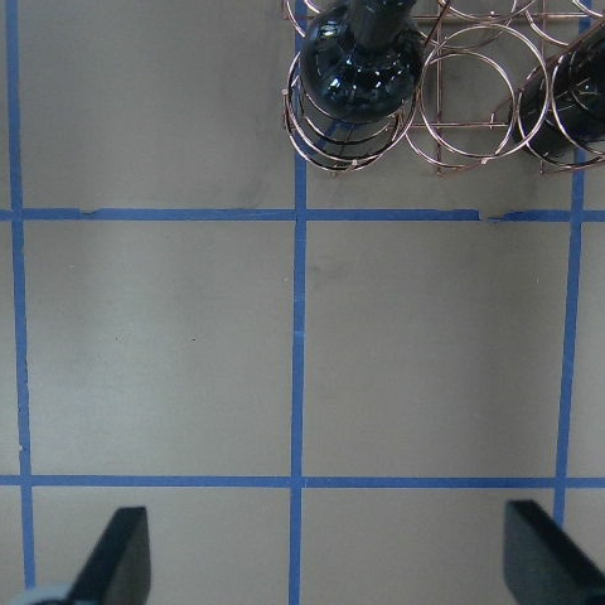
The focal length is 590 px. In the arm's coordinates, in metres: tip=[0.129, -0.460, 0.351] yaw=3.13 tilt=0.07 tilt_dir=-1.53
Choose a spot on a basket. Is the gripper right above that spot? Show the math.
Basket: at (465, 112)
Where the gripper would land: (295, 349)
Error right in the image: about 0.149 m
Error up in the image: about 0.201 m
Image right, in the arm's axes = (cos(yaw), sin(yaw)) = (cos(3.13), sin(3.13)) = (-1.000, 0.012)
Image up, in the arm's axes = (-sin(yaw), cos(yaw)) = (-0.012, -1.000)
Move = error right * image right + error up * image up = 0.149 * (-1.000, 0.012) + 0.201 * (-0.012, -1.000) = (-0.151, -0.199) m
New position = tip + move = (0.129, -0.460) + (-0.151, -0.199) = (-0.022, -0.659) m
Length of the move = sqrt((-0.151)^2 + (-0.199)^2) = 0.250 m
Lined up (within 0.02 m)? 0.250 >= 0.02, so no
